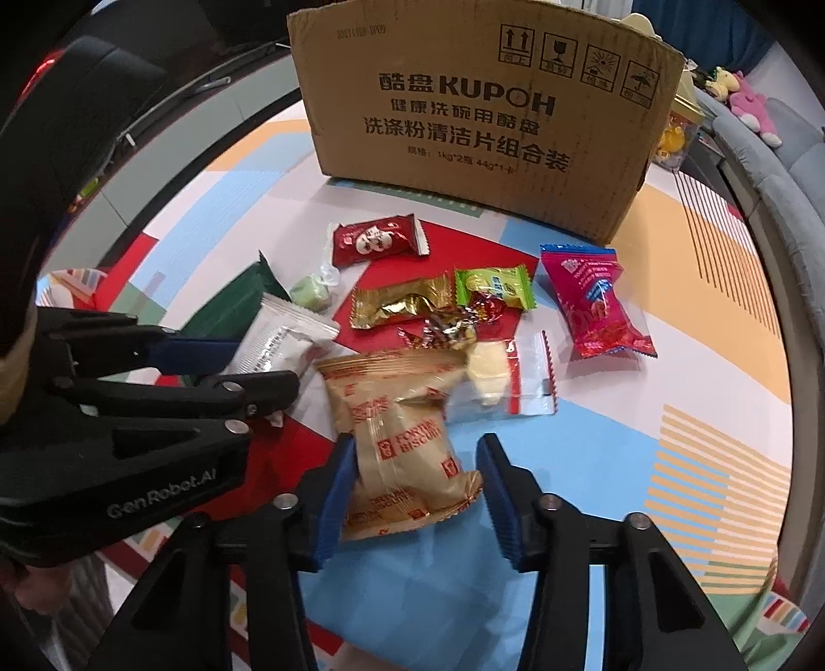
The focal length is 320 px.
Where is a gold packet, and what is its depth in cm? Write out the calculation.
Position in the image: (405, 301)
Edges: (351, 310), (451, 293)
Apparent size = √((451 - 351)² + (310 - 293)²) = 101 px
Real size ≈ 5.3 cm
Distance from the camera = focal length · real size / apparent size = 320 · 5.3 / 101 = 16.8 cm
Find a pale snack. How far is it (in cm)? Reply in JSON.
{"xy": [385, 397], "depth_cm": 11.2}
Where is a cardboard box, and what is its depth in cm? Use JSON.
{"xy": [531, 108], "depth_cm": 12.2}
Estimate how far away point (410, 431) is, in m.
0.105
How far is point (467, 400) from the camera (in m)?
0.139
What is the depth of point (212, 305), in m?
0.169
